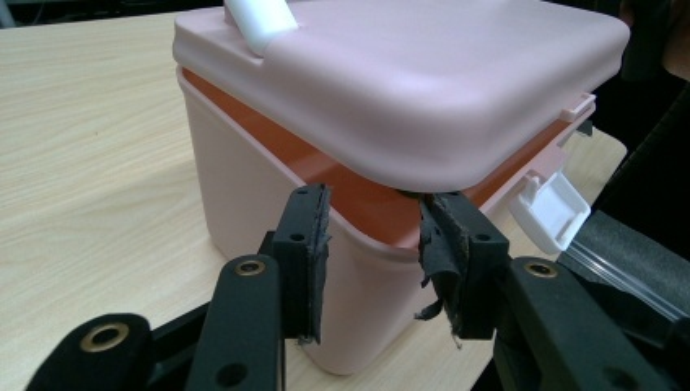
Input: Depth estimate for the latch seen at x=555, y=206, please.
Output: 17.1 centimeters.
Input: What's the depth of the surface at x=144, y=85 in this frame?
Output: 38.1 centimeters.
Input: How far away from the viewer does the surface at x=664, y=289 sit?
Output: 118.1 centimeters.
